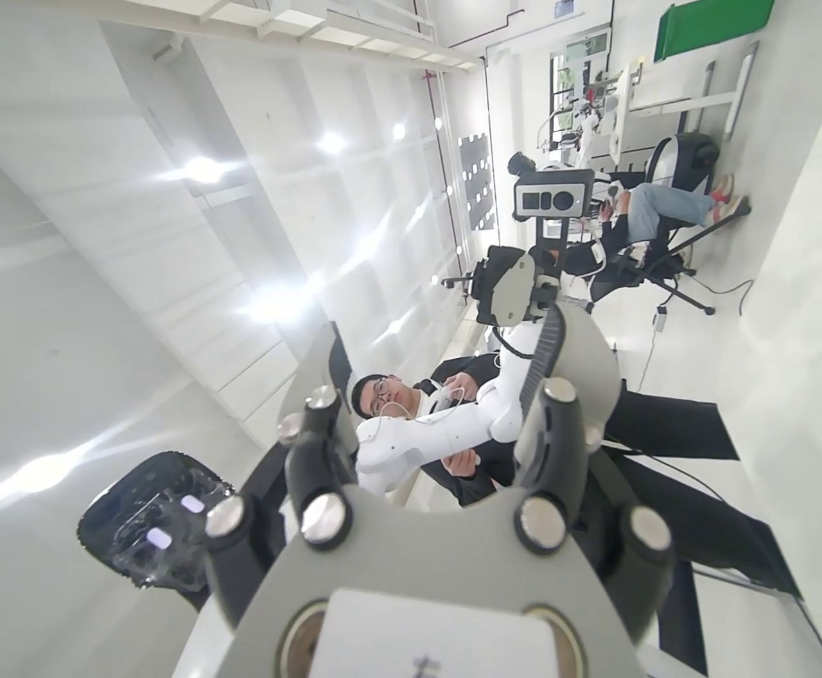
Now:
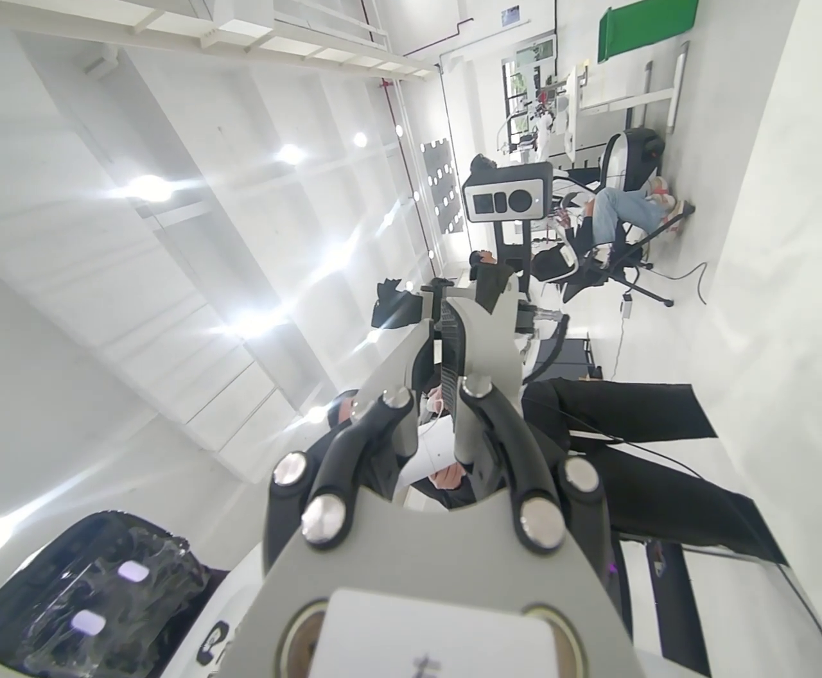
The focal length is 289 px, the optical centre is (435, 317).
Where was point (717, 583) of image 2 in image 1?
[726, 613]
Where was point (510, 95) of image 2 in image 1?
[555, 90]
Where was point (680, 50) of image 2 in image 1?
[748, 51]
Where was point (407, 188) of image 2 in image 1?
[441, 182]
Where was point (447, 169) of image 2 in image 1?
[483, 164]
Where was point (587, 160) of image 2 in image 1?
[632, 163]
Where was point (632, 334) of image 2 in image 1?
[663, 348]
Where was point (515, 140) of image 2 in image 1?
[556, 138]
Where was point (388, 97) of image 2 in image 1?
[430, 89]
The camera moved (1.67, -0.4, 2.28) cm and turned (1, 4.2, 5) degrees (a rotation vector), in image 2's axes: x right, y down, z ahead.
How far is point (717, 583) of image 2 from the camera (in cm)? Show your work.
In image 1: (726, 613)
Lens distortion: small
Without the rotation = (726, 613) rotated by (-1, -4.2, -5) degrees = (713, 578)
Shift in y = 578 - 583 = -5 px, too small to triangulate
Estimated depth ~ 156.7 cm
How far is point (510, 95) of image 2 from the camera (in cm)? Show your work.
In image 1: (555, 90)
Lens distortion: small
Without the rotation = (555, 90) rotated by (-1, -4.2, -5) degrees = (510, 95)
Shift in x = 510 - 510 = 0 px, too small to triangulate
Estimated depth ~ 486.4 cm
